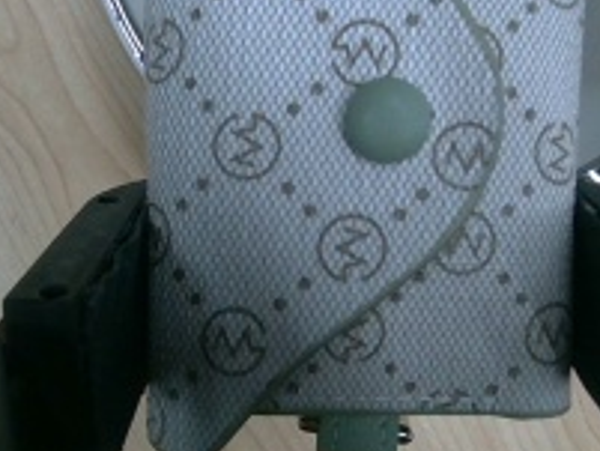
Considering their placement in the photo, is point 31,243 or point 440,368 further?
point 31,243

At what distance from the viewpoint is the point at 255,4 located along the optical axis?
0.244 feet

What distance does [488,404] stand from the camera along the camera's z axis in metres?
0.083

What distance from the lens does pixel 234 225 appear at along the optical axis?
7.8 centimetres

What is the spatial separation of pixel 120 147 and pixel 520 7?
5.57 inches

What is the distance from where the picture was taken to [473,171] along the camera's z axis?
7.7cm

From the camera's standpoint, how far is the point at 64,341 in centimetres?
6.6

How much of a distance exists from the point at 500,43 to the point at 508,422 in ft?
0.657

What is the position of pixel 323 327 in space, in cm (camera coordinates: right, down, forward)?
(0.3, 1.2, 8.1)

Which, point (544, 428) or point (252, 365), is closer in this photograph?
point (252, 365)

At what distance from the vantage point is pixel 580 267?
0.279 ft

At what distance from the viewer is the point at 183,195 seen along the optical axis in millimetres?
78

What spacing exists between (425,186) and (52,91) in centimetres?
14.2

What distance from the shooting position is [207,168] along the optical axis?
77mm

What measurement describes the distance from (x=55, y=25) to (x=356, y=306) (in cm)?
14.4

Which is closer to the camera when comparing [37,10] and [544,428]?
[37,10]

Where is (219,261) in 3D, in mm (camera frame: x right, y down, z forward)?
(-10, 4, 79)

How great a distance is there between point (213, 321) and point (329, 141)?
0.026 m

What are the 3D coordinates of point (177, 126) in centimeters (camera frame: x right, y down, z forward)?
(-1.5, -1.2, 7.7)

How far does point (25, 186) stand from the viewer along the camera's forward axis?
190 mm

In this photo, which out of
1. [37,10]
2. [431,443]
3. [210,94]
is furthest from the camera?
[431,443]

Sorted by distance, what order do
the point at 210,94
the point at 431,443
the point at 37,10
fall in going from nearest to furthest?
the point at 210,94, the point at 37,10, the point at 431,443

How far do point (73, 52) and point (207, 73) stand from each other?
12.5 centimetres
